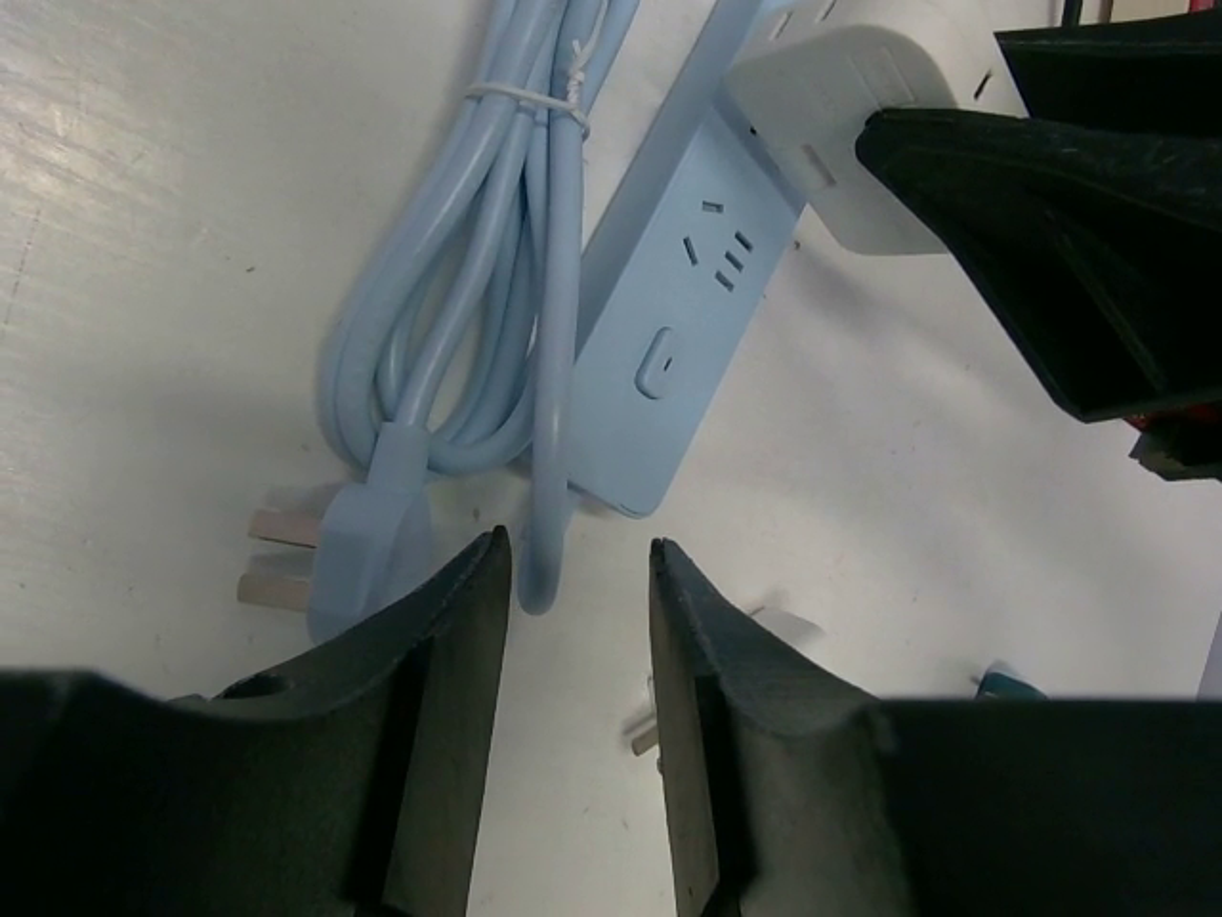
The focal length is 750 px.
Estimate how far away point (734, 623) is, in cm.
9.8
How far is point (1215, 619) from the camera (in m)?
0.611
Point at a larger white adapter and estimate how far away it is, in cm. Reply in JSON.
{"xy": [825, 65], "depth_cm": 15.1}
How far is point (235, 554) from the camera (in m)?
0.164
